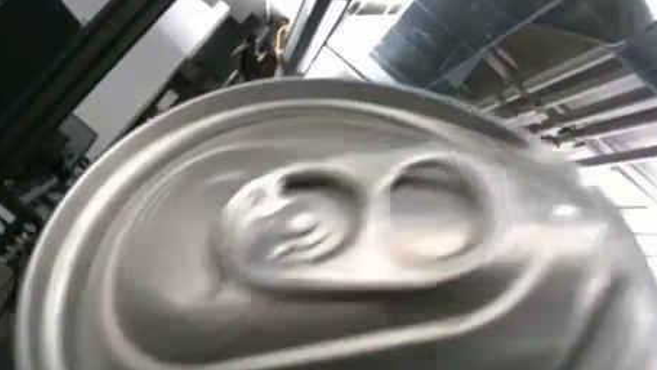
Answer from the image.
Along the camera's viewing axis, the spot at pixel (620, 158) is 345.3 centimetres out.
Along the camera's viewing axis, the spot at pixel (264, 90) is 7.9 centimetres out.
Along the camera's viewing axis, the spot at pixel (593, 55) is 279.5 centimetres out.
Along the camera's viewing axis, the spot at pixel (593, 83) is 305.0 centimetres out.
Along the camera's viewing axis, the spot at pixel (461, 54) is 341.6 centimetres out.
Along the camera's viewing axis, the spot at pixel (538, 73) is 314.1 centimetres out.
